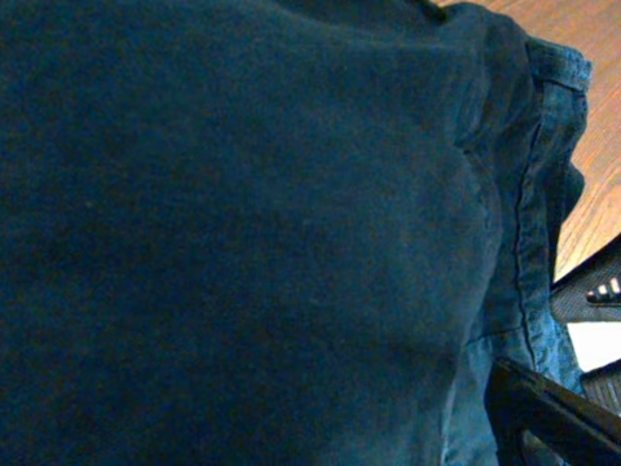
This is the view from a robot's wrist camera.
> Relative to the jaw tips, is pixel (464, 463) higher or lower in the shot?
lower
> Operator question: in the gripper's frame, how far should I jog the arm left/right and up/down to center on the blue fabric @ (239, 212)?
left by 0.4 inches / up by 1.4 inches
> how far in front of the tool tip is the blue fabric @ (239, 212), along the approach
0.7 inches
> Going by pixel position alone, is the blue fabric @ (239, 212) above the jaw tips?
yes
